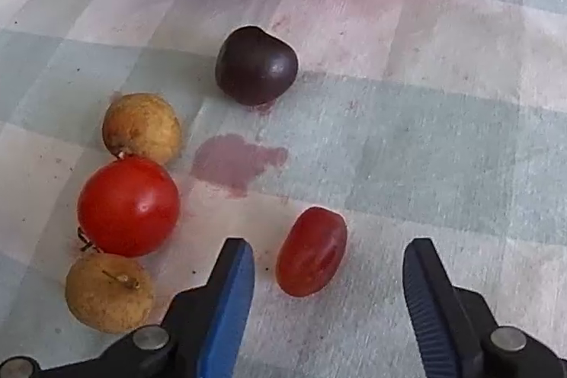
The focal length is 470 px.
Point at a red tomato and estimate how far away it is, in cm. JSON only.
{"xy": [309, 258], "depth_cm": 12.7}
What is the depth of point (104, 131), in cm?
15.2
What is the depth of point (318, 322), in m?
0.131
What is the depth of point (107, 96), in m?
0.187
